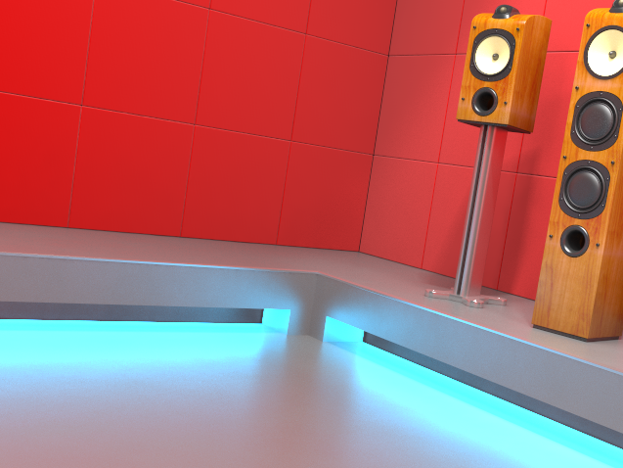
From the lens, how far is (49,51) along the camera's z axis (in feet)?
11.5

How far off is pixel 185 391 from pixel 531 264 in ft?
5.56

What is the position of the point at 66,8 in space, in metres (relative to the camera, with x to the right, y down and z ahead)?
(-0.95, -0.88, 3.50)

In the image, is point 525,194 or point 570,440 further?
point 525,194

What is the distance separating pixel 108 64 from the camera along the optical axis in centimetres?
362

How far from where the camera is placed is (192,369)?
261cm

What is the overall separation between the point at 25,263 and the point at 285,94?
1.71m

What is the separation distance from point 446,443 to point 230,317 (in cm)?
138

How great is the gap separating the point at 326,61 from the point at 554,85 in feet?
3.87

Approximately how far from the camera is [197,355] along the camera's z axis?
279cm

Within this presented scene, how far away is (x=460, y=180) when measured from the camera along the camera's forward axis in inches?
153

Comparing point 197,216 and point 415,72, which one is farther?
point 415,72

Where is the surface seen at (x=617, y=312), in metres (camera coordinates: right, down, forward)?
(0.97, 0.25, 2.70)

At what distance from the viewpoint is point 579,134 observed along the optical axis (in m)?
2.65

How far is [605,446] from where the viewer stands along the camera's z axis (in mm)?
2379

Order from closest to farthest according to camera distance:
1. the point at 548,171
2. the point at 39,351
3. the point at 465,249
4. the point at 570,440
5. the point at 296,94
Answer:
1. the point at 570,440
2. the point at 39,351
3. the point at 465,249
4. the point at 548,171
5. the point at 296,94

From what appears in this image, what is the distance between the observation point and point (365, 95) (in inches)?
171

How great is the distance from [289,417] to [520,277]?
1601 mm

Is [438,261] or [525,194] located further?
[438,261]

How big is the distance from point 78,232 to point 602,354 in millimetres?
2111

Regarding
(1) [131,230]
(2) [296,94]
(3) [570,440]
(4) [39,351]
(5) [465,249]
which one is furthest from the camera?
(2) [296,94]

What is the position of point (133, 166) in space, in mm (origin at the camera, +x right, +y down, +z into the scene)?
(-751, -282, 3743)

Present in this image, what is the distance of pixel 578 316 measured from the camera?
103 inches
